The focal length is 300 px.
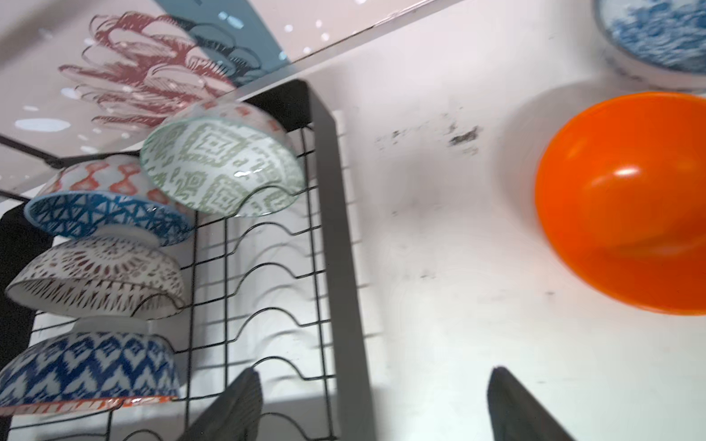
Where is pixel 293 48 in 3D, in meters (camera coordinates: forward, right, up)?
(0.377, -0.073, 0.201)

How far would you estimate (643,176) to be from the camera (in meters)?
0.178

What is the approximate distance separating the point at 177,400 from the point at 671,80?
1.354ft

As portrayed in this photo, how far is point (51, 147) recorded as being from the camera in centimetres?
50.2

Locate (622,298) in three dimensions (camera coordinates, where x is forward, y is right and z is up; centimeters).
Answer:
(14.3, 13.6, -3.6)

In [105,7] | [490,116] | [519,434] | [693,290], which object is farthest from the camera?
[105,7]

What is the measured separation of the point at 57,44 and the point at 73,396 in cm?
36.1

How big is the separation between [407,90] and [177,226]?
0.252 meters

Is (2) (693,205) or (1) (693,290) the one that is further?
(2) (693,205)

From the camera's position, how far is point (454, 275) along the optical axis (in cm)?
22.8

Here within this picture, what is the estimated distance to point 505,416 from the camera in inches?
3.24

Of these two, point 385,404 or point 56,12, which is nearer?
point 385,404

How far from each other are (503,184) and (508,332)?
10.4cm

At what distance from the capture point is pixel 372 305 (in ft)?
0.811

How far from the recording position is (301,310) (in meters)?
0.271

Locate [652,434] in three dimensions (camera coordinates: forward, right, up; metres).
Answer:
(0.163, 0.171, -0.114)

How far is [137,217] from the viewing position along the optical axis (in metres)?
0.277

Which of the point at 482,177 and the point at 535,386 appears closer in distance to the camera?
the point at 535,386

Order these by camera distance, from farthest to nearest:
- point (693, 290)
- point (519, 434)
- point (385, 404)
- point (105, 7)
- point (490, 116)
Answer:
point (105, 7) → point (490, 116) → point (385, 404) → point (693, 290) → point (519, 434)

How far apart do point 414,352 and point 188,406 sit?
0.195 m

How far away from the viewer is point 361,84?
0.312 metres

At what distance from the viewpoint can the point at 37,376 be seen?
0.206 m

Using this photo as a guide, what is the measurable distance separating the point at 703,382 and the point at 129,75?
597mm
